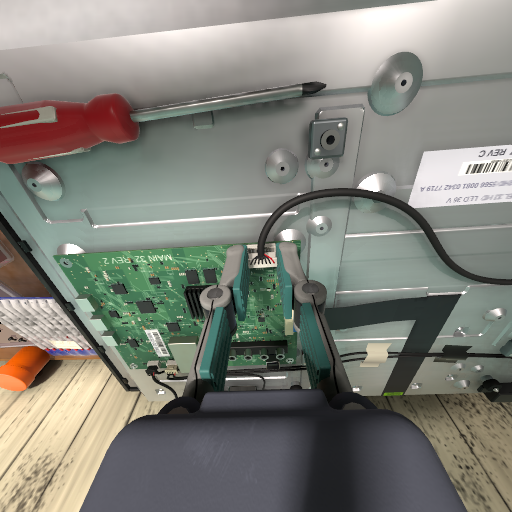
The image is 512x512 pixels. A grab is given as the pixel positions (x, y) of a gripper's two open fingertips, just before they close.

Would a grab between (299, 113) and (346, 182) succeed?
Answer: No

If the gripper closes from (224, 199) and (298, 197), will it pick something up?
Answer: No

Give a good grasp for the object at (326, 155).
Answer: [[288, 151], [361, 146]]

